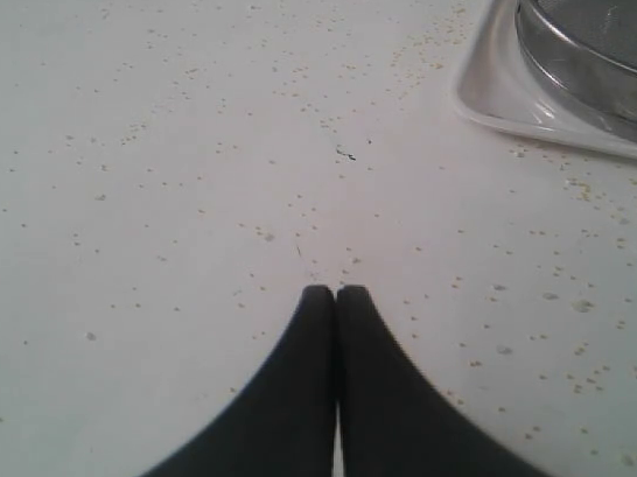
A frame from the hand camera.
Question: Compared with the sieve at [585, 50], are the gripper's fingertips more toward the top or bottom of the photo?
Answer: bottom

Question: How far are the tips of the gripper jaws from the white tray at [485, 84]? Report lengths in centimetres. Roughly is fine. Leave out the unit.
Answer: 26

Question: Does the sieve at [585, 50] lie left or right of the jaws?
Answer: right

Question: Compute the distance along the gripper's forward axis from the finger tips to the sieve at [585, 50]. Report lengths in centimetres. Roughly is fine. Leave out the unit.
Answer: 19

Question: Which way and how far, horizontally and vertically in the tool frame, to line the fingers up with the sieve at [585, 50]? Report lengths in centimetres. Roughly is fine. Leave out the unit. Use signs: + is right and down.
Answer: (13, -3)

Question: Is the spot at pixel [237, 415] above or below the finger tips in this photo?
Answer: below

